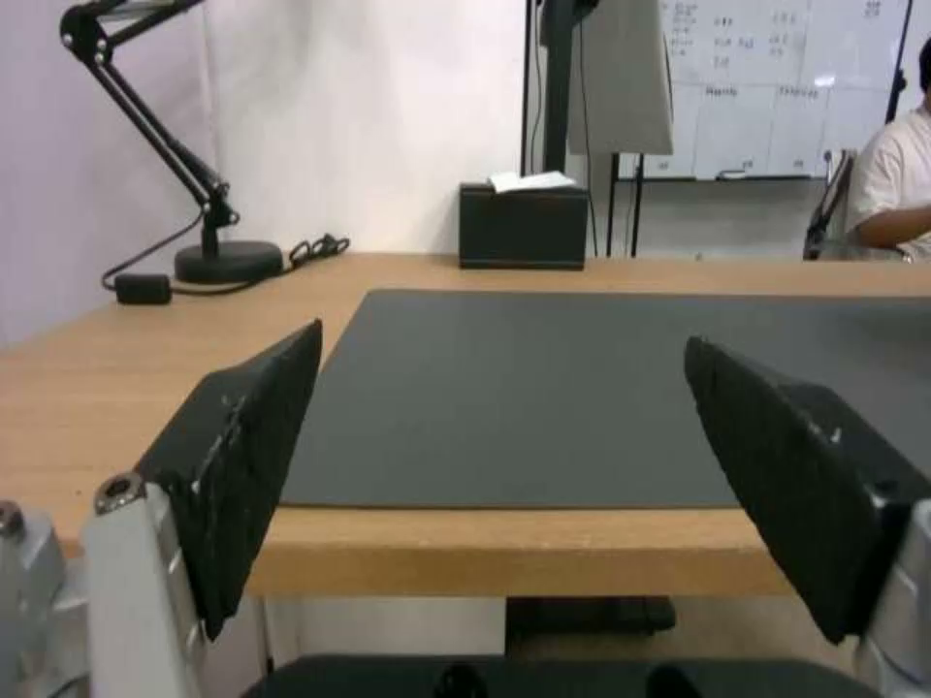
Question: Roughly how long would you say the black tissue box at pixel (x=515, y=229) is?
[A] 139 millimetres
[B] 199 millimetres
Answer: [B] 199 millimetres

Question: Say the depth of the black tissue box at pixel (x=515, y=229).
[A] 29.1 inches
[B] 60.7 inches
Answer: [A] 29.1 inches

